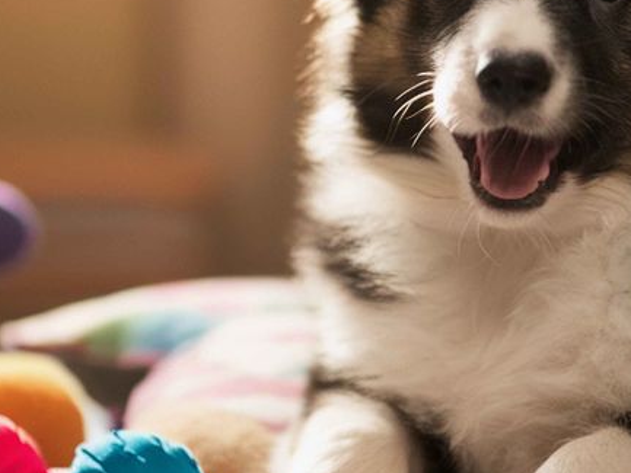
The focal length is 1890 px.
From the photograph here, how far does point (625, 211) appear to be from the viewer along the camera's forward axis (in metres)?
2.06

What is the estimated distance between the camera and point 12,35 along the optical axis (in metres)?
4.68

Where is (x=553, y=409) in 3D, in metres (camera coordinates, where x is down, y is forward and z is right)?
(0.19, 2.02, 0.25)

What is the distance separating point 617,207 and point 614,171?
0.04 meters

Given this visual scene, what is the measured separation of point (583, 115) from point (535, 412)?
323 mm

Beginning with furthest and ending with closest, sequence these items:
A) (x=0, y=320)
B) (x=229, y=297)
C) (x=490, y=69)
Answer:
(x=0, y=320) > (x=229, y=297) > (x=490, y=69)

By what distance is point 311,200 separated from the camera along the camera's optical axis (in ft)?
7.62

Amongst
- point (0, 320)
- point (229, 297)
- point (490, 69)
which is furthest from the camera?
point (0, 320)

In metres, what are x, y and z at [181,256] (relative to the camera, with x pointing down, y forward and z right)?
(0.05, 4.52, -0.31)

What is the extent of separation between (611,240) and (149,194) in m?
2.51

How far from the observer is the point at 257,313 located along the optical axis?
9.79 ft

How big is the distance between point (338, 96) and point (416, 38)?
0.56ft

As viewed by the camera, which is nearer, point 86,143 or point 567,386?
point 567,386

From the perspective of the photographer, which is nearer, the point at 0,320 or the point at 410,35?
the point at 410,35

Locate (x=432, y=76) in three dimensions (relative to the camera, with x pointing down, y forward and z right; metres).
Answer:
(-0.17, 2.04, 0.13)

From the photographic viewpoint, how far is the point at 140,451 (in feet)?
6.43

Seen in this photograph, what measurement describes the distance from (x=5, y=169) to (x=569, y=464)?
9.31ft

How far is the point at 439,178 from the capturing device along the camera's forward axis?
2.10 m

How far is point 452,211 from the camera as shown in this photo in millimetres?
2115

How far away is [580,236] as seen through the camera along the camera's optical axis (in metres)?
2.07

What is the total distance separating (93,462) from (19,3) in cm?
287

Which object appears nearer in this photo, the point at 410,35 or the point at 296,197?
the point at 410,35

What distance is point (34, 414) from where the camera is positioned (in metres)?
2.39
